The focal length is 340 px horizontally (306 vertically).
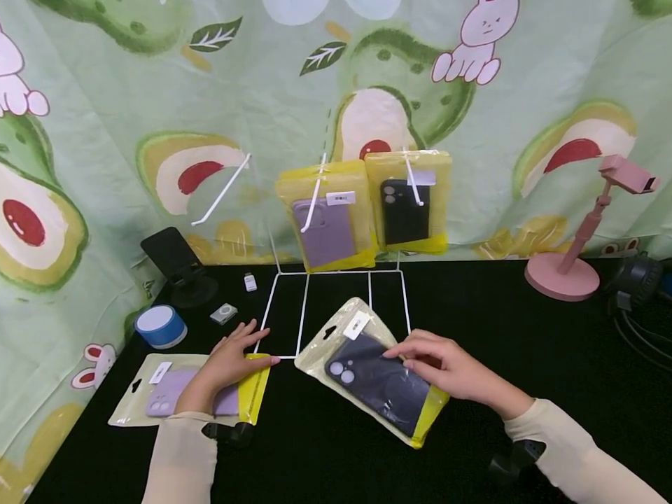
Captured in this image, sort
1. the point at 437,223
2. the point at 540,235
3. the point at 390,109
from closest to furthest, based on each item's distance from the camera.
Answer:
the point at 390,109
the point at 437,223
the point at 540,235

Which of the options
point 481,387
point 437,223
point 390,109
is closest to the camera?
point 481,387

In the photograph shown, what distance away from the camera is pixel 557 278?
0.60m

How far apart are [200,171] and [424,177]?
0.35 metres

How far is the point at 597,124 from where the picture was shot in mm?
473

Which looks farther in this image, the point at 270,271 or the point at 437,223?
the point at 270,271

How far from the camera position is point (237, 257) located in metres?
0.72

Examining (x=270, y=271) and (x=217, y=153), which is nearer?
(x=217, y=153)

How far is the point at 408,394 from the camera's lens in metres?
0.42

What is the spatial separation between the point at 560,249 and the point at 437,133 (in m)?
0.37

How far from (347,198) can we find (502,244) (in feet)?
1.22

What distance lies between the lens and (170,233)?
2.059 feet

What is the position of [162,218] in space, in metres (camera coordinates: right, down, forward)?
(-0.319, -0.070, 0.665)

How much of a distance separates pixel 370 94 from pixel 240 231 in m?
0.38

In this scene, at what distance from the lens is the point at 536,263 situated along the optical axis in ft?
2.09

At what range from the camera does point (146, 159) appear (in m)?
0.55

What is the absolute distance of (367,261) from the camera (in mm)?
572

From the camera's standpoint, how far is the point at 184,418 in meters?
0.43

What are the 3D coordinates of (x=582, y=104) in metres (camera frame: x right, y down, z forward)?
(0.346, -0.230, 0.457)

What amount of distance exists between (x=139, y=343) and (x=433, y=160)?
0.59 m

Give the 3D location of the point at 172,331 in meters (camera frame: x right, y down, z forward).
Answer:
(-0.270, 0.147, 0.597)

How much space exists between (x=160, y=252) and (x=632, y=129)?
773 mm
